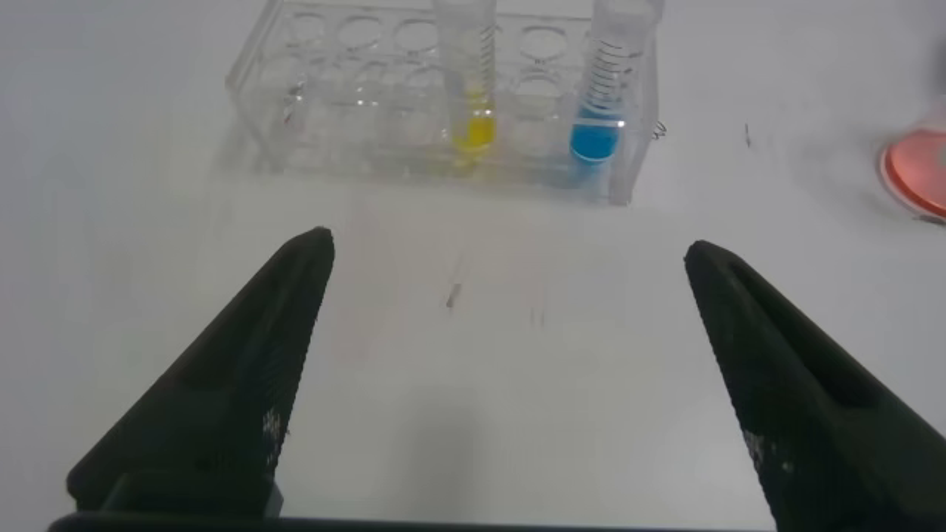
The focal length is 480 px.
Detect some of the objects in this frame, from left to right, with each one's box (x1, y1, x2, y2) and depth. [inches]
1. tube with yellow liquid: [433, 0, 497, 155]; 9.0 in
2. tube with blue liquid: [571, 0, 656, 166]; 8.3 in
3. red petri dish: [881, 130, 946, 219]; 12.0 in

